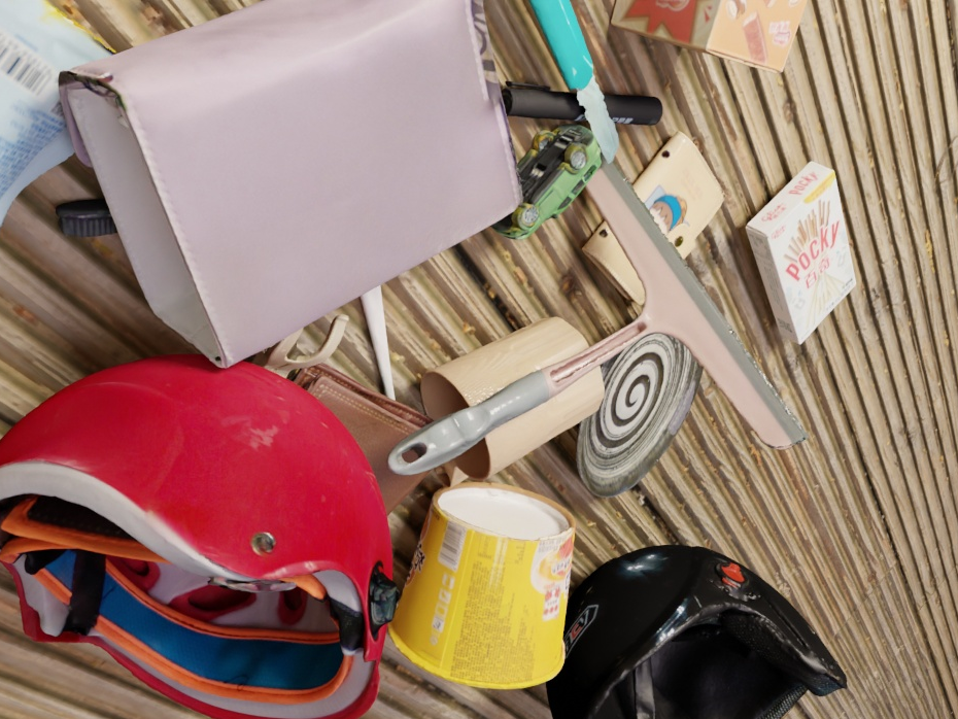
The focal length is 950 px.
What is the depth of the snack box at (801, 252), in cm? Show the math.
Edges: (815, 162), (796, 343)
Real size ≈ 16.2 cm
Size in the image = √((815 − 796)² + (343 − 162)²) = 182 px
Depth = focal length × real size / size in the image = 950 × 16.2 / 182 = 84.6 cm
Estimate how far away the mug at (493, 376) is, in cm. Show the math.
Edges: (426, 415), (584, 336)
Real size ≈ 12.7 cm
Size in the image = √((584 − 426)² + (415 − 336)²) = 177 px
Depth = focal length × real size / size in the image = 950 × 12.7 / 177 = 68.2 cm
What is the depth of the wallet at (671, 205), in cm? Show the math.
Edges: (706, 162), (610, 281)
Real size ≈ 11.8 cm
Size in the image = √((706 − 610)² + (281 − 162)²) = 153 px
Depth = focal length × real size / size in the image = 950 × 11.8 / 153 = 73.3 cm
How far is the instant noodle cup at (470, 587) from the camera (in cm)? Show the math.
Edges: (481, 483), (481, 688)
Real size ≈ 15.4 cm
Size in the image = 688 − 483 = 205 px
Depth = focal length × real size / size in the image = 950 × 15.4 / 205 = 71.4 cm
